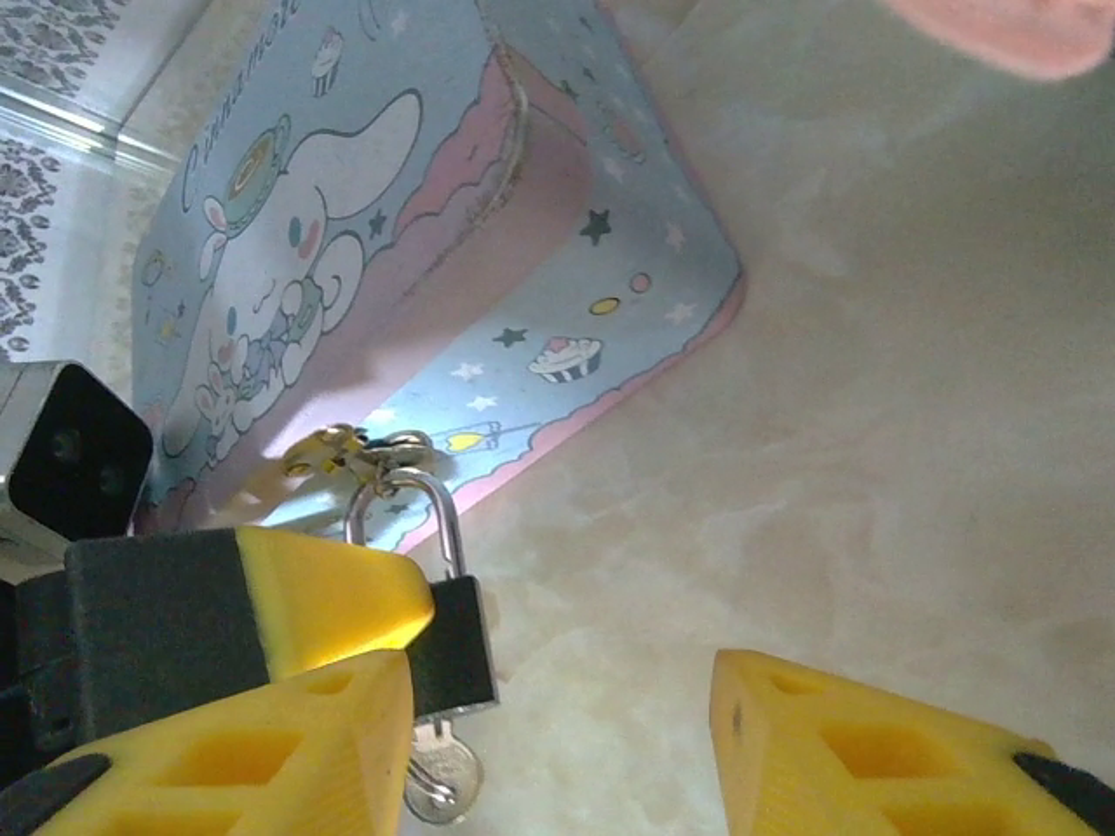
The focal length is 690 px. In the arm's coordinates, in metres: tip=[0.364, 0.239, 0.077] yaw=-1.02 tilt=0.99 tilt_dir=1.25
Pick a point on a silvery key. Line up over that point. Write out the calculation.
Silvery key: at (436, 777)
Where the gripper would land: (784, 653)
Gap right in the image ≈ -0.113 m
Gap up in the image ≈ -0.041 m
Image right, in the arm's axes = (cos(yaw), sin(yaw)) = (cos(-1.02), sin(-1.02)) = (0.523, -0.852)
Image up, in the arm's axes = (-sin(yaw), cos(yaw)) = (0.852, 0.523)
Move = gap right × image right + gap up × image up = -0.113 × (0.523, -0.852) + (-0.041) × (0.852, 0.523) = (-0.094, 0.075) m
Goal = tip + move = (0.364, 0.239) + (-0.094, 0.075) = (0.270, 0.314) m
Length of the move = √((-0.094)² + 0.075²) = 0.120 m
Lined up before the move (within 0.02 m)? 0.120 ≥ 0.02, so no
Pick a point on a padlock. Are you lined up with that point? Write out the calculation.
Padlock: at (457, 641)
Where the gripper would land: (784, 653)
Gap right in the image ≈ -0.051 m
Gap up in the image ≈ 0.002 m
Image right, in the arm's axes = (cos(yaw), sin(yaw)) = (cos(-1.02), sin(-1.02)) = (0.523, -0.852)
Image up, in the arm's axes = (-sin(yaw), cos(yaw)) = (0.852, 0.523)
Move = gap right × image right + gap up × image up = -0.051 × (0.523, -0.852) + 0.002 × (0.852, 0.523) = (-0.025, 0.044) m
Goal = tip + move = (0.364, 0.239) + (-0.025, 0.044) = (0.339, 0.283) m
Length of the move = √((-0.025)² + 0.044²) = 0.051 m
Lined up (within 0.02 m)? 0.051 ≥ 0.02, so no
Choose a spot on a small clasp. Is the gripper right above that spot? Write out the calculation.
Small clasp: at (338, 457)
Where the gripper would land: (784, 653)
Gap right in the image ≈ -0.077 m
Gap up in the image ≈ 0.043 m
Image right, in the arm's axes = (cos(yaw), sin(yaw)) = (cos(-1.02), sin(-1.02)) = (0.523, -0.852)
Image up, in the arm's axes = (-sin(yaw), cos(yaw)) = (0.852, 0.523)
Move = gap right × image right + gap up × image up = -0.077 × (0.523, -0.852) + 0.043 × (0.852, 0.523) = (-0.004, 0.088) m
Goal = tip + move = (0.364, 0.239) + (-0.004, 0.088) = (0.360, 0.327) m
Length of the move = √((-0.004)² + 0.088²) = 0.088 m
Lined up (within 0.02 m)? 0.088 ≥ 0.02, so no
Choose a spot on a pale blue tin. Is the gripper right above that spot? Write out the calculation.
Pale blue tin: at (436, 244)
Where the gripper would land: (784, 653)
Gap right in the image ≈ -0.021 m
Gap up in the image ≈ 0.071 m
Image right, in the arm's axes = (cos(yaw), sin(yaw)) = (cos(-1.02), sin(-1.02)) = (0.523, -0.852)
Image up, in the arm's axes = (-sin(yaw), cos(yaw)) = (0.852, 0.523)
Move = gap right × image right + gap up × image up = -0.021 × (0.523, -0.852) + 0.071 × (0.852, 0.523) = (0.050, 0.055) m
Goal = tip + move = (0.364, 0.239) + (0.050, 0.055) = (0.414, 0.294) m
Length of the move = √(0.050² + 0.055²) = 0.074 m
Lined up (within 0.02 m)? 0.074 ≥ 0.02, so no
